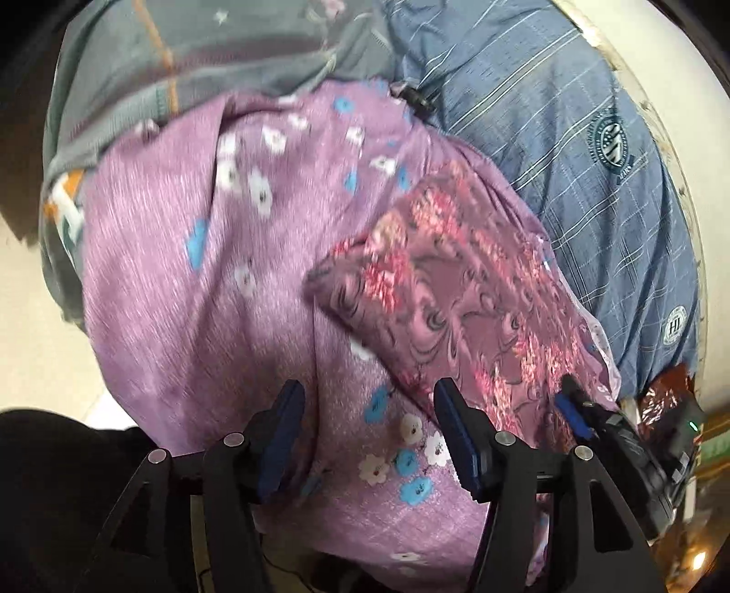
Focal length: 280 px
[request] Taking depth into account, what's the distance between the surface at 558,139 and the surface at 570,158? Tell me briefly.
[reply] The distance from the surface at 558,139 to the surface at 570,158 is 4.1 centimeters.
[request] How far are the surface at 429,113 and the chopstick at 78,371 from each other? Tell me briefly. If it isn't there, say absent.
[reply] absent
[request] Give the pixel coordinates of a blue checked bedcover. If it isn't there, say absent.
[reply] 570,137
